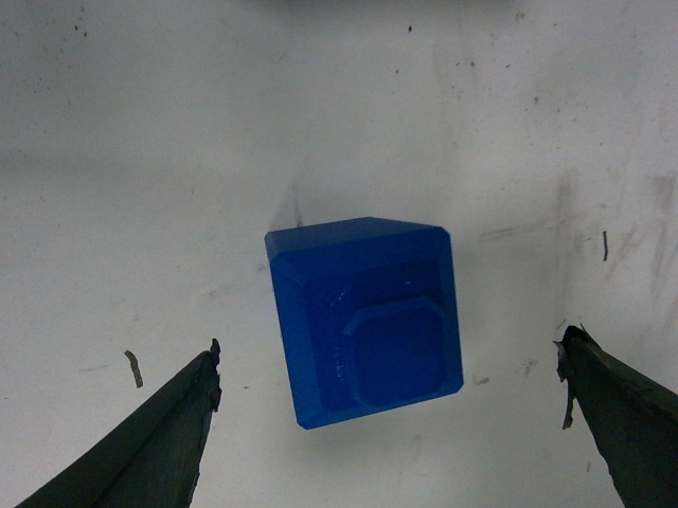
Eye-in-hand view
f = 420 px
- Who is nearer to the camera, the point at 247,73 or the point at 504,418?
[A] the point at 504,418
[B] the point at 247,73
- [B]
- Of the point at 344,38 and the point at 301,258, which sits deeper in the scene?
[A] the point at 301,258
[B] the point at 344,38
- [B]
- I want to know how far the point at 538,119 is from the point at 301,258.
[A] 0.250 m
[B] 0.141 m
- [B]
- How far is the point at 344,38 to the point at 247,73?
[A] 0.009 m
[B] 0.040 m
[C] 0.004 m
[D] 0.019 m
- [B]
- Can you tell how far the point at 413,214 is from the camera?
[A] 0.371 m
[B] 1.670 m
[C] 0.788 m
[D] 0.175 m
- [D]
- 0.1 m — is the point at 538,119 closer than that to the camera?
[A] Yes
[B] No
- [B]
